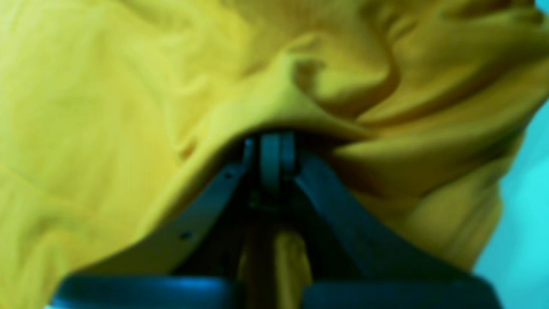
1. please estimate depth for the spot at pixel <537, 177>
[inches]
4.5 in.
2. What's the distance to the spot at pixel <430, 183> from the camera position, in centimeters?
10.9 cm.
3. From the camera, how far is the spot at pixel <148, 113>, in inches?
5.6 in.
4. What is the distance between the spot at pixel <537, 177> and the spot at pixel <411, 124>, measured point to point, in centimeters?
7.1 cm.
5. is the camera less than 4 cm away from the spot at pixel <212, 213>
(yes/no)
No.
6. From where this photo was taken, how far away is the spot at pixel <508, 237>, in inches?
4.4 in.
